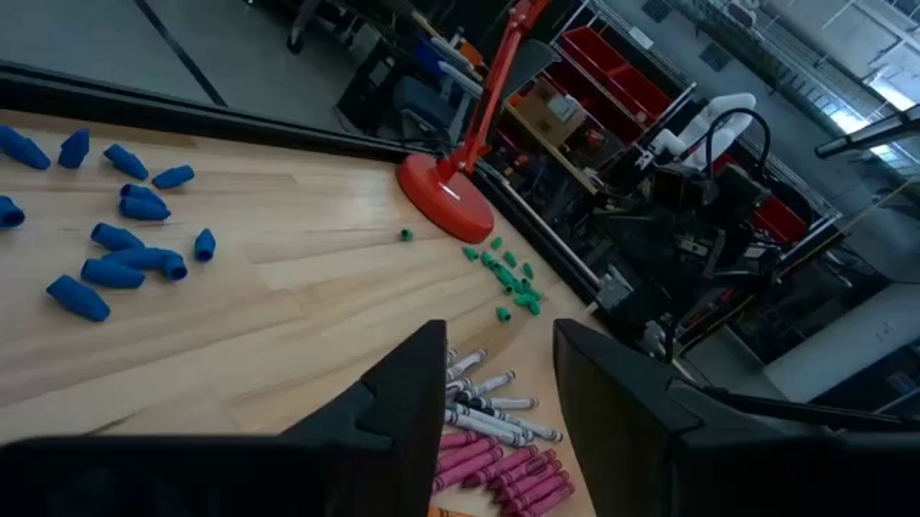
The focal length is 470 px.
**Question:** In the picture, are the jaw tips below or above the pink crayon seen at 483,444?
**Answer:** above

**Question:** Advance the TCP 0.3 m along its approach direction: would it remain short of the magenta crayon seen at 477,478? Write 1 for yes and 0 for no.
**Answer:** 0

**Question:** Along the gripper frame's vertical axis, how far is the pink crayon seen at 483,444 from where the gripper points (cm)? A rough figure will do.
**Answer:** down: 17

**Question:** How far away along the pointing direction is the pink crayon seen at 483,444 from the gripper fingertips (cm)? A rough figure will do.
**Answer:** 16

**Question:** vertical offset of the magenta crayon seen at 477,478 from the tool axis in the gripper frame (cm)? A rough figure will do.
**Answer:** down: 17

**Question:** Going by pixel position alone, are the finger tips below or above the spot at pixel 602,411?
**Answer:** above

